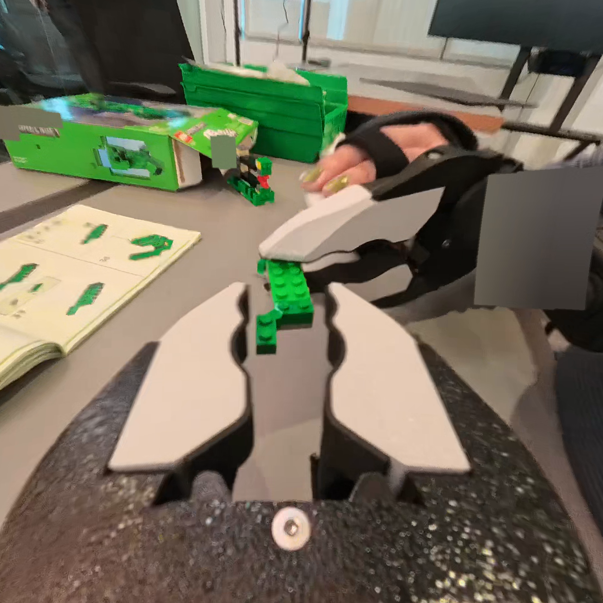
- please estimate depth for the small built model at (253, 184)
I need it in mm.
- 473 mm
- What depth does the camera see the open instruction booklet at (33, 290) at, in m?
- 0.269 m
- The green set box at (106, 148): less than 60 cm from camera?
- yes
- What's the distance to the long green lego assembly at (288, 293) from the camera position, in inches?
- 5.5 in
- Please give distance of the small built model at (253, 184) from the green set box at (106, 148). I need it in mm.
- 209 mm
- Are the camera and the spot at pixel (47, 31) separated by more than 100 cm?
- yes
